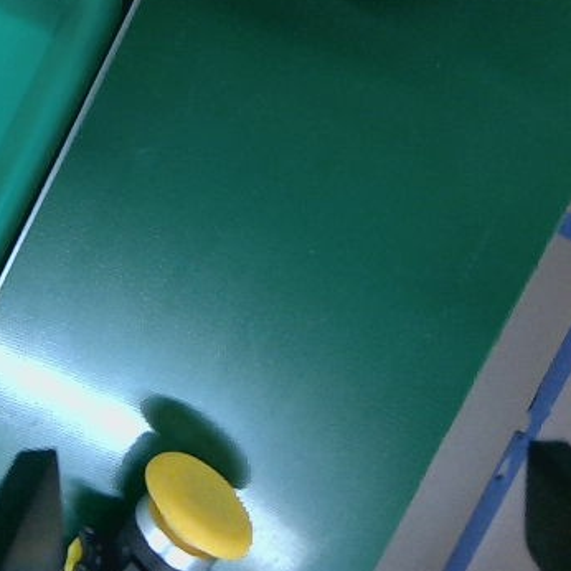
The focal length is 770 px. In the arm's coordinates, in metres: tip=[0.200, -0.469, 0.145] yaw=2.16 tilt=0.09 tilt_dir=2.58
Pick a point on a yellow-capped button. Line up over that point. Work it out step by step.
Yellow-capped button: pixel (203, 515)
Spot straight below the gripper: (249, 353)
Error right in the image ≈ -0.016 m
Error up in the image ≈ -0.044 m
Image right, in the arm's axes = (cos(yaw), sin(yaw)) = (cos(2.16), sin(2.16)) = (-0.556, 0.831)
Image up, in the arm's axes = (-sin(yaw), cos(yaw)) = (-0.831, -0.556)
Move = error right × image right + error up × image up = -0.016 × (-0.556, 0.831) + (-0.044) × (-0.831, -0.556) = (0.045, 0.011) m
Target = tip + move = (0.200, -0.469) + (0.045, 0.011) = (0.245, -0.458) m
Distance to move = √(0.045² + 0.011²) = 0.046 m
Lined up already (within 0.02 m)? 0.046 ≥ 0.02, so no
